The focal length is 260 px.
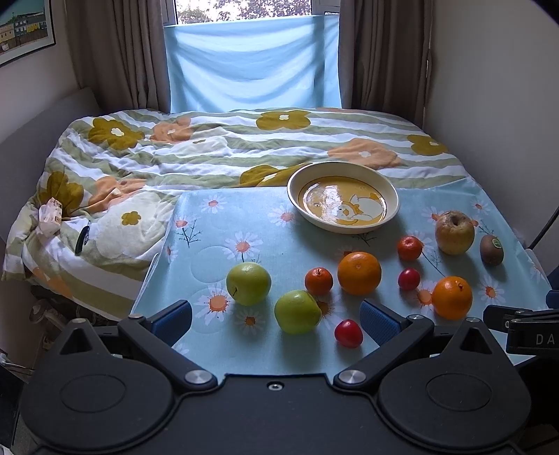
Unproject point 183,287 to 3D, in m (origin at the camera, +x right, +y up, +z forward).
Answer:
(-0.133, -0.065, 0.358)

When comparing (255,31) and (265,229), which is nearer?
(265,229)

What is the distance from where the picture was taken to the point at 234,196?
49.9cm

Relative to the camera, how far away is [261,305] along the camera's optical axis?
33.5 centimetres

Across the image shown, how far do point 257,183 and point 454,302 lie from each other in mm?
696

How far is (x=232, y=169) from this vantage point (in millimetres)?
933

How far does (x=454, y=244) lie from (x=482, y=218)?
0.654 feet

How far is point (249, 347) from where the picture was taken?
29.5cm

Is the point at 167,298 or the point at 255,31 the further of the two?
the point at 255,31

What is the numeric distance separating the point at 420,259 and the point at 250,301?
27.1 cm

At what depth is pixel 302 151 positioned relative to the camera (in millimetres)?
982

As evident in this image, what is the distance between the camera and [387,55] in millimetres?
1153

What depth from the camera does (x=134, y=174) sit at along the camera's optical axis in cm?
96.9

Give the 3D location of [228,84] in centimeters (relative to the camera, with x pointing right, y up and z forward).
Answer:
(-30.6, 103.6, 146.4)

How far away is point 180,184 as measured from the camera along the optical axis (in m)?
0.890

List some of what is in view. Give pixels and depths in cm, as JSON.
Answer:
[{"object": "green apple", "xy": [298, 312], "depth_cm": 27.8}, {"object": "daisy tablecloth", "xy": [210, 252], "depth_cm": 40.3}, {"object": "small red fruit", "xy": [348, 333], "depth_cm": 27.6}]

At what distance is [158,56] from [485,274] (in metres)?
1.837
